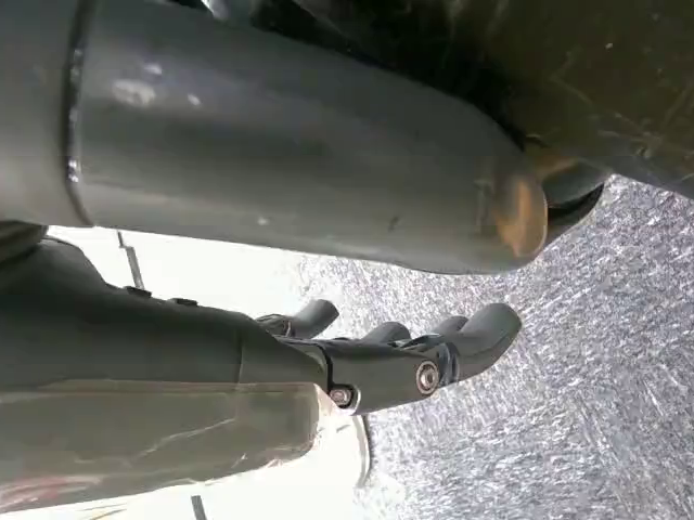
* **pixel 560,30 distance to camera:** 2.9in
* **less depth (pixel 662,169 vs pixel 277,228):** pixel 277,228
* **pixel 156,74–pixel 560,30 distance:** 2.4in
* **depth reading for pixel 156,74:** 2.3in
